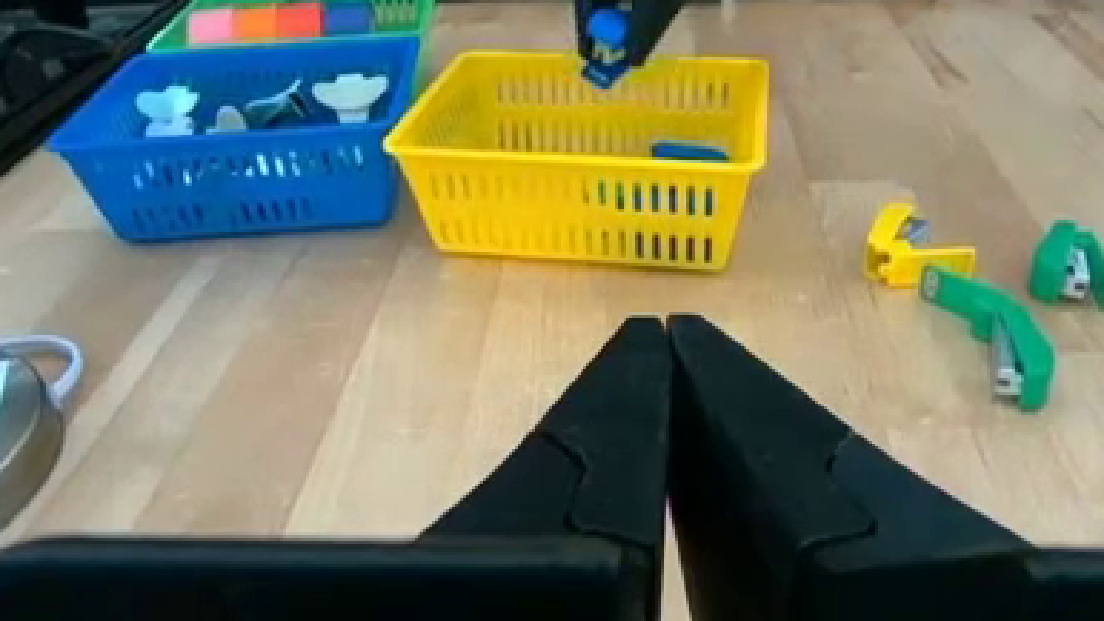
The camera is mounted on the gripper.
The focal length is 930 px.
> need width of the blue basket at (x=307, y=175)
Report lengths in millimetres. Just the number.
138
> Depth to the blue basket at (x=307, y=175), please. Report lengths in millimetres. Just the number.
408
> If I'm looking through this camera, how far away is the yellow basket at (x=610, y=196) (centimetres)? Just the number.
36.8
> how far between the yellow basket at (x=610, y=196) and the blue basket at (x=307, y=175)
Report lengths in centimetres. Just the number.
13.8
